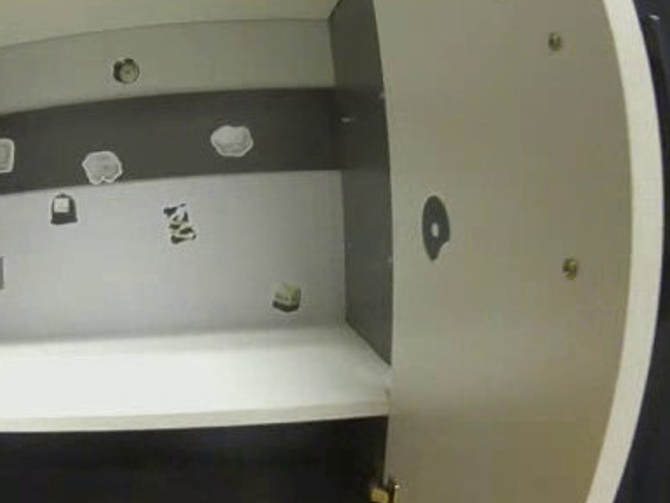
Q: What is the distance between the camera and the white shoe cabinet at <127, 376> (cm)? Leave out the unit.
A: 46.0
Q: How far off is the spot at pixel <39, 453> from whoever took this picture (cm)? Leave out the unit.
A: 56.8
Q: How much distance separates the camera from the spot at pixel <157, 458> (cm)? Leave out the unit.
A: 60.6
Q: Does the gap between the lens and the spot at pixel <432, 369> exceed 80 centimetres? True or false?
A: false
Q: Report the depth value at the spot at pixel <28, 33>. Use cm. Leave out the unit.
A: 55.7
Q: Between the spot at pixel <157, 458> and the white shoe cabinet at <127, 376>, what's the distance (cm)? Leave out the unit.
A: 21.7
